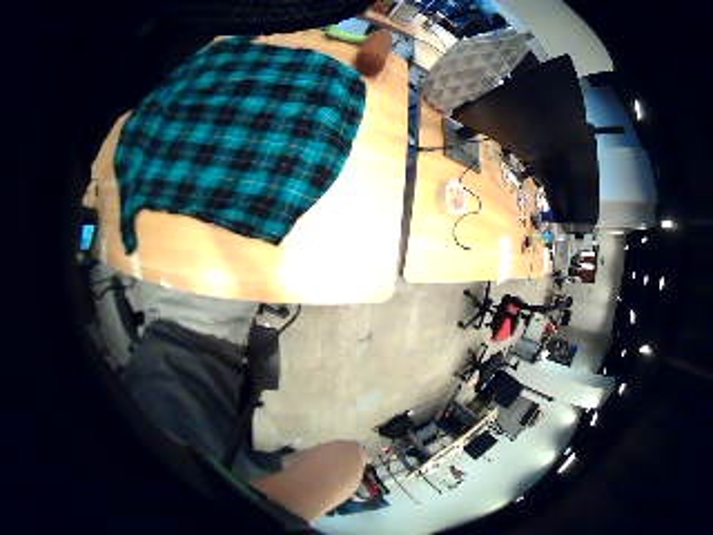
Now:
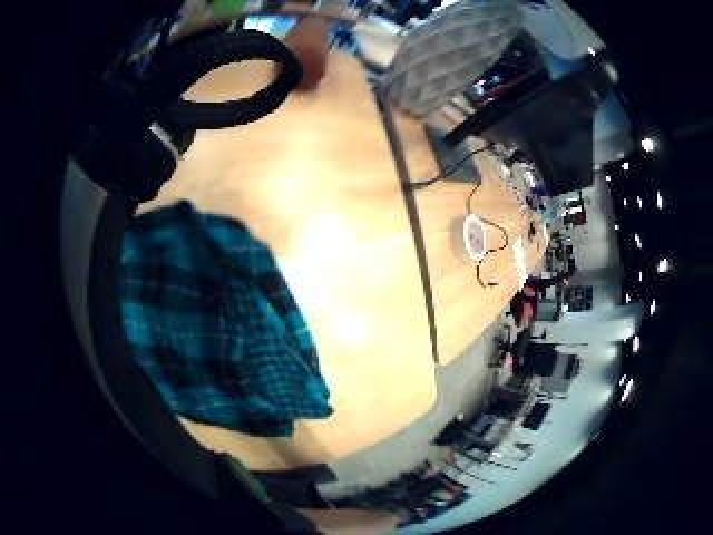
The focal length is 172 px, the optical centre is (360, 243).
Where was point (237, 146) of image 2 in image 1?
hidden
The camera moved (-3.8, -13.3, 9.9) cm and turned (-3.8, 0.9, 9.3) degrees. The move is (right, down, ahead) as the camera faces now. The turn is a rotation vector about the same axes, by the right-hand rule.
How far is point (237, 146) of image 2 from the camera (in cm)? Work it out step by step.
Match in image 1: hidden, so can't triangulate
Depth by eye ~ 20.7 cm
